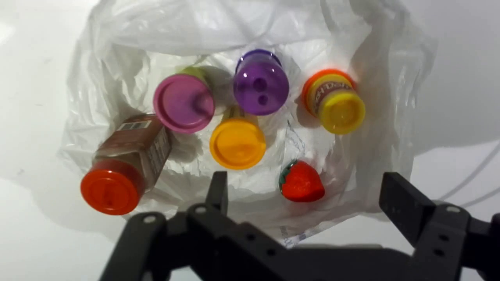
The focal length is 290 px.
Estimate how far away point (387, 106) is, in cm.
23.6
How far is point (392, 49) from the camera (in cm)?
22.8
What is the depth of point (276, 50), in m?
0.265
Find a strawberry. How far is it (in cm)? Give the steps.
Location: (302, 182)
Opposite edges: (291, 161), (306, 202)
Size in pixels = √((306 − 291)² + (202 − 161)²) = 44 px
Actual size ≈ 4.7 cm
Distance = focal length × actual size / size in pixels = 290 × 4.7 / 44 = 31.0 cm
